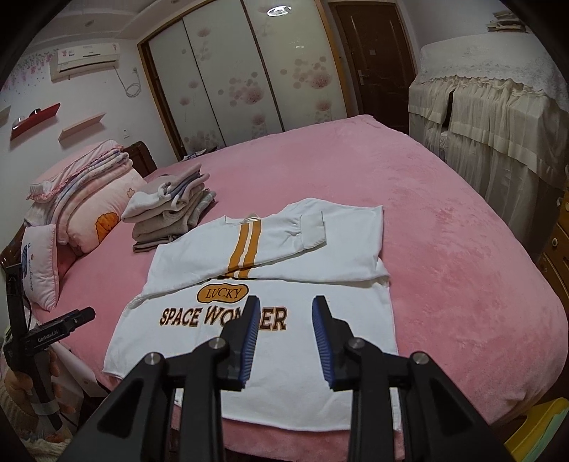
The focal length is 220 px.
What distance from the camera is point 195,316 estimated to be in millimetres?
319

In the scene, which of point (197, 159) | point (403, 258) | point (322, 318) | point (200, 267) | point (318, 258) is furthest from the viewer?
point (197, 159)

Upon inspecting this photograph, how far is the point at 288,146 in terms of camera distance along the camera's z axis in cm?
104.1

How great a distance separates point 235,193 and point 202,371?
0.692 meters

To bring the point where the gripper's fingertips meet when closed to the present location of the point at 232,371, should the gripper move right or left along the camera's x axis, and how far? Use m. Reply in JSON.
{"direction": "left", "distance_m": 0.020}

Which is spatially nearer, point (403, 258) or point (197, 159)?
point (403, 258)

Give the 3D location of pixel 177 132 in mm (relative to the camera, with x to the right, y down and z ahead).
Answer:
(-1394, -1452, 2264)

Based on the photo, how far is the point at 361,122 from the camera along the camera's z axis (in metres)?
1.151

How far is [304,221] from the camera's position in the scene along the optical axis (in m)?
0.438

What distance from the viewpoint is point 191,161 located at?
1670 millimetres

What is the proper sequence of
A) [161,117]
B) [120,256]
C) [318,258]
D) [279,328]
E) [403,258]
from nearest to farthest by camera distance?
[279,328] → [403,258] → [318,258] → [120,256] → [161,117]

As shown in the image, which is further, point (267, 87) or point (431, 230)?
point (267, 87)

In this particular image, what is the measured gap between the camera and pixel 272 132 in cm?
217.0

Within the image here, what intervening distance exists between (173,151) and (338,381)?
118.42 inches

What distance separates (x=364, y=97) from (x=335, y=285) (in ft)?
9.502

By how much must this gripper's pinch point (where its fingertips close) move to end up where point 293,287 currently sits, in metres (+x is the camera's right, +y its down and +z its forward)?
(0.011, 0.026, 0.191)

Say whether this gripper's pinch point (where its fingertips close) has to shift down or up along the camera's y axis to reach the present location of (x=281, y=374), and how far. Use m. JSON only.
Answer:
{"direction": "down", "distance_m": 0.114}

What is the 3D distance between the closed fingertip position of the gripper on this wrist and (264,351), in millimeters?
158

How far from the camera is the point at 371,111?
91.07 inches

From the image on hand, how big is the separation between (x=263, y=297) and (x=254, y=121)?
91.39 inches

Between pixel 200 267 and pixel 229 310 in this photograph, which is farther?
pixel 200 267

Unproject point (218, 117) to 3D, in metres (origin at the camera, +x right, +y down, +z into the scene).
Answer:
(-0.780, -1.474, 2.104)

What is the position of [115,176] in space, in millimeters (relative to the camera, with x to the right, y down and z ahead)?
(-995, -403, 933)

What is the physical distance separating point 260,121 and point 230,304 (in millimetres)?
2300

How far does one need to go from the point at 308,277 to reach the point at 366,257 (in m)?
0.092

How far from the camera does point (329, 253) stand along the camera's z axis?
356 millimetres

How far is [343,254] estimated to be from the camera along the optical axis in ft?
1.122
